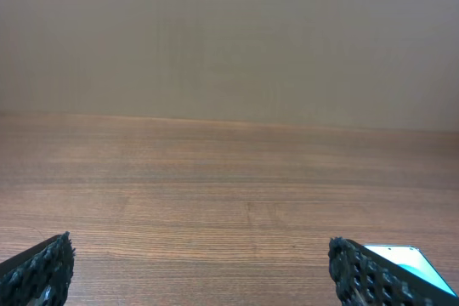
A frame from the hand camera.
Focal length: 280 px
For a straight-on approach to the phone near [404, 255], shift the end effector 0.224 metres right and 0.168 metres down.
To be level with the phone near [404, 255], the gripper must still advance 0.158 metres.
